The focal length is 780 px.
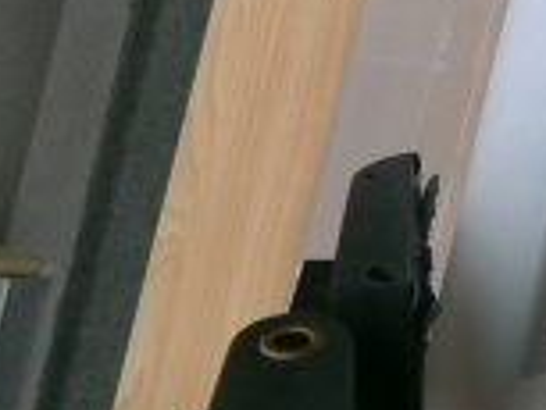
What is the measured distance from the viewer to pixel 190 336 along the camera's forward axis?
0.46m

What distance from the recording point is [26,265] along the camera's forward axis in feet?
5.00

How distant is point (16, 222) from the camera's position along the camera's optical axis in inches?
63.68

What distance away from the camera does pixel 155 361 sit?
1.564 feet

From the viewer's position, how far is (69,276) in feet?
4.92

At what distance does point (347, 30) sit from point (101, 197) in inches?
43.72

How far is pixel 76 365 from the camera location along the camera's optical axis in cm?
146.1

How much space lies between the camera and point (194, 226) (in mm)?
468

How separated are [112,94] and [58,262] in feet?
1.06

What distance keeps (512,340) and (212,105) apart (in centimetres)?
39.3

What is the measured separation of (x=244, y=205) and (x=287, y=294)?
0.193ft

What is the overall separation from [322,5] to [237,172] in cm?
10.6

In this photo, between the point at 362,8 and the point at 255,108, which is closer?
the point at 362,8

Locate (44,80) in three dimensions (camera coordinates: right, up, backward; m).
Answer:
(-0.436, 0.248, -1.614)

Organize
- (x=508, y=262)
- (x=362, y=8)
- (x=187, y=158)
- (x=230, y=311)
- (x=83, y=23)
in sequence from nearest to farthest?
(x=508, y=262) < (x=362, y=8) < (x=230, y=311) < (x=187, y=158) < (x=83, y=23)

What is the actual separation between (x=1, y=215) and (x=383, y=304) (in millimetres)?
1662

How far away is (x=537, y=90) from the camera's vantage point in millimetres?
87

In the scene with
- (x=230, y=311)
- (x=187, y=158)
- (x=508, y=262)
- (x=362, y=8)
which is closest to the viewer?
(x=508, y=262)

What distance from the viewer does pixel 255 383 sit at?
6.9cm

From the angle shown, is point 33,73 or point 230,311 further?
point 33,73

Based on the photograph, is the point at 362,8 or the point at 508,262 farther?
the point at 362,8

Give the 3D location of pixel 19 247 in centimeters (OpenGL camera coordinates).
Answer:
(-47.3, -7.9, -160.3)

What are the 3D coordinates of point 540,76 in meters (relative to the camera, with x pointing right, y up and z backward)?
(0.031, 0.015, -0.087)
